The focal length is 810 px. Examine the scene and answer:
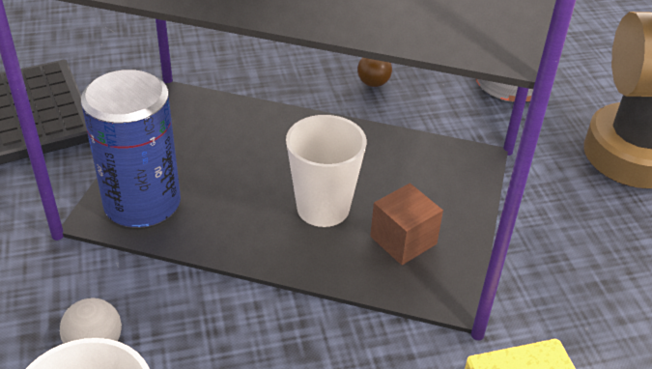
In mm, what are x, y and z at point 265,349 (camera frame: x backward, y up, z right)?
(-610, -124, -46)

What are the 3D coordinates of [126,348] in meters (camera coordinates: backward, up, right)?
(-0.476, -0.096, -0.117)

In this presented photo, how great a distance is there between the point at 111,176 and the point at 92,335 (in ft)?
0.443

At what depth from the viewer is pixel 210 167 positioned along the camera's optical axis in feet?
2.454

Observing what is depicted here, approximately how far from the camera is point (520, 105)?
2.432ft

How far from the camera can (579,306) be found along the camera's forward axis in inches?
25.55

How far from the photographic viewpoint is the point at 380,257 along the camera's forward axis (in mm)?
674

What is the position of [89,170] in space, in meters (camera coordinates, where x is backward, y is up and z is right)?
(-0.747, 0.013, -0.218)

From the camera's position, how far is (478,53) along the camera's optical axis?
482 millimetres

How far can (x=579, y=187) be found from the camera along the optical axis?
2.469 ft

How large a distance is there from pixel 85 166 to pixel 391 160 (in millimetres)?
285

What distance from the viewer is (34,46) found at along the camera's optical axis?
889 mm

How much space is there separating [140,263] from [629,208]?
0.438 meters

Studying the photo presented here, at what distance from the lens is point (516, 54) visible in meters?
0.483

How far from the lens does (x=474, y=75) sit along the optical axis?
1.544 ft
